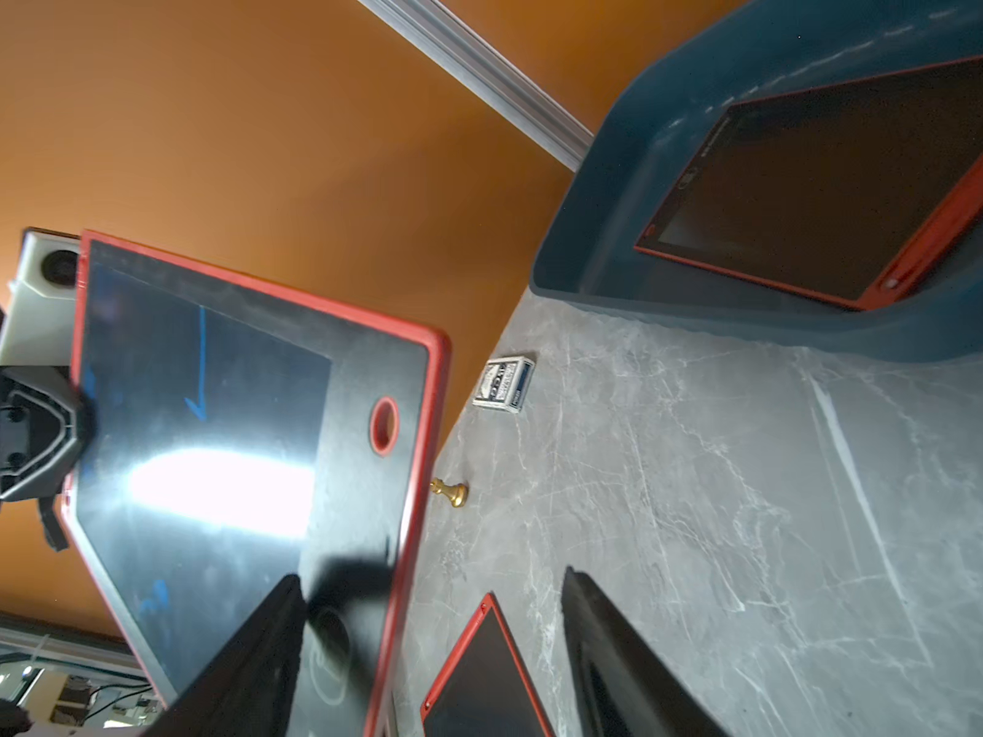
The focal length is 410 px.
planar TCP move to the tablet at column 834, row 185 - right by 26 cm; up by 6 cm
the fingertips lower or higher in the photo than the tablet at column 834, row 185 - lower
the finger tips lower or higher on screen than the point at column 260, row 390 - lower
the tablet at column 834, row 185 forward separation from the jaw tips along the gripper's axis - 23 cm
